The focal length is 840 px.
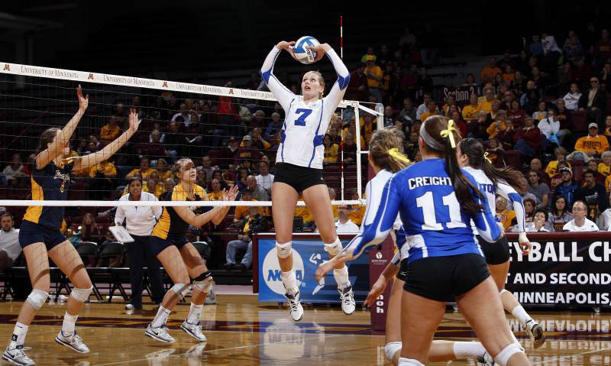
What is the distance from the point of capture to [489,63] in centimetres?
2052

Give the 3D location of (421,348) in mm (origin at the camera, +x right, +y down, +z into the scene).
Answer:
(622, 887, 4539)

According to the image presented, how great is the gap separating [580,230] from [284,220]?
6337 millimetres

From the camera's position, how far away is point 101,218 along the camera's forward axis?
749 inches

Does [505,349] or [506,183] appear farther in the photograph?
[506,183]

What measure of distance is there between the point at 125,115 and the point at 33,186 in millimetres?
12187

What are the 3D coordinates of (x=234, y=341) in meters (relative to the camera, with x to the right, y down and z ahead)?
(-0.79, 1.77, 9.46)

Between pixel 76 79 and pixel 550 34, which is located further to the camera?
pixel 550 34

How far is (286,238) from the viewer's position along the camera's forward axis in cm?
780

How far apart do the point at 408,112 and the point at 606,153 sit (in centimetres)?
540

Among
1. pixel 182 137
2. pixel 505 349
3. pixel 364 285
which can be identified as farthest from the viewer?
pixel 182 137

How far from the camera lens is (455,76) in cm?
2152

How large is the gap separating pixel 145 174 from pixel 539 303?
852cm

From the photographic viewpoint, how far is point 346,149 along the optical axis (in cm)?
1762

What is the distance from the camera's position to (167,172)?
17062 mm

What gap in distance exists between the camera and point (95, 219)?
1872 centimetres

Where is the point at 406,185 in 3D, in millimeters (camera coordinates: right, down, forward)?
(555, 13, 4629)

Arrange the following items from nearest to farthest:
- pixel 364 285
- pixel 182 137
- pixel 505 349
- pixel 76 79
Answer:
pixel 505 349, pixel 76 79, pixel 364 285, pixel 182 137

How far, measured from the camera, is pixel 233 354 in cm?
836

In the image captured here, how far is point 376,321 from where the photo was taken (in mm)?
10047

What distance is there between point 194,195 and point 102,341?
192 cm

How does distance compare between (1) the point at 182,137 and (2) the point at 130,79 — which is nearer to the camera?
(2) the point at 130,79

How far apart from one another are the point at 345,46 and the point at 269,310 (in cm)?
1317
